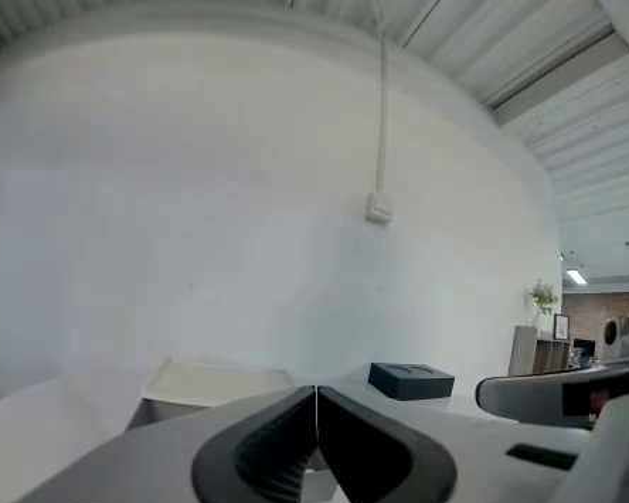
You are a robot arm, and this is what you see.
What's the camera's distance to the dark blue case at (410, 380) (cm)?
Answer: 49.2 centimeters.
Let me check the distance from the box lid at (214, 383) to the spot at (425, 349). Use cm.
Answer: 72.1 centimeters.
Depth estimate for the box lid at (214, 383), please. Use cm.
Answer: 29.8 centimeters.
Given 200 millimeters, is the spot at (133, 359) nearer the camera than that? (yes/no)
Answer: No.
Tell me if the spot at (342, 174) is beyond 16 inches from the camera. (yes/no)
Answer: Yes.
